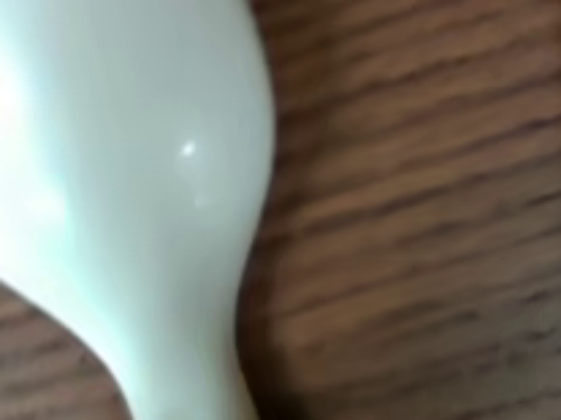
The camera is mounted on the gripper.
Tell me the distance from the viewpoint to the point at 77,215. Tell me briefly. Its depth is about 2.9 inches.
Can you tell if the point at 527,226 is more than 4.7 inches away from the camera? Return a boolean. False
Depth reading at the point at 475,109? Tell me briefly. 3.3 inches or so.
Please give distance of the point at 310,261 from the point at 77,215. Tell me briefly. Roughly 1.0 inches in a straight line.
How much is the distance from the point at 543,123 to the point at 117,39? Tell me briefly. 1.6 inches or so.
Give the 3D distance separating the point at 475,109 and the point at 527,226. Tell me briefly. About 0.5 inches, straight-line.
Depth reading at the point at 543,123? Tell me briefly. I'd estimate 3.3 inches.
